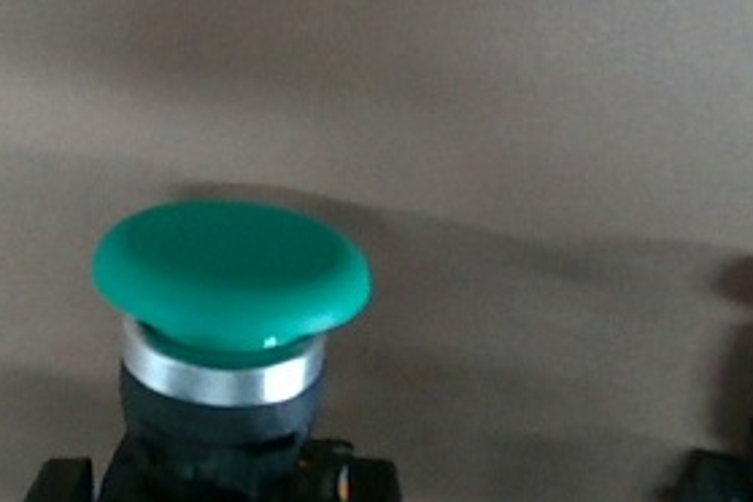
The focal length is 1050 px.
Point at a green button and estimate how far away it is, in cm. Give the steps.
Pixel: (236, 282)
Edges: (95, 283), (368, 283)
Size in pixels = 368 − 95 = 273 px
Physical size ≈ 3.8 cm
Depth = focal length × physical size / size in pixels = 1050 × 3.8 / 273 = 14.6 cm
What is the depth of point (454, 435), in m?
0.188
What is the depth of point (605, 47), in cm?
16.9
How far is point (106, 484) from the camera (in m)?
0.154
